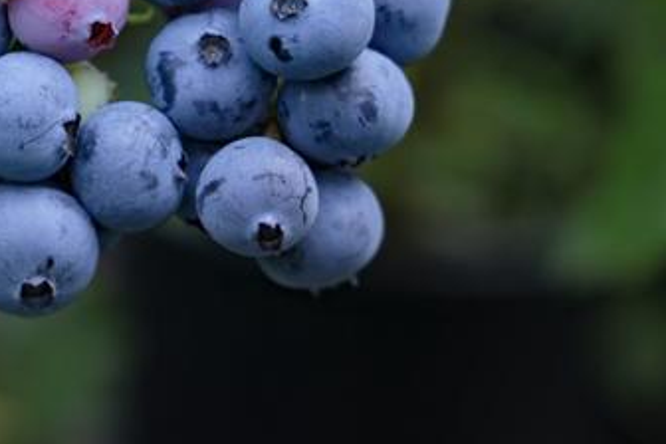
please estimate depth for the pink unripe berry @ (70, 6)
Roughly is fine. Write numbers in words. three hundred thirty-four millimetres
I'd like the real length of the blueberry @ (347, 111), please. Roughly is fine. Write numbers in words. nineteen millimetres
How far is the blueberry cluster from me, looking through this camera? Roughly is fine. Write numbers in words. three hundred thirty-nine millimetres
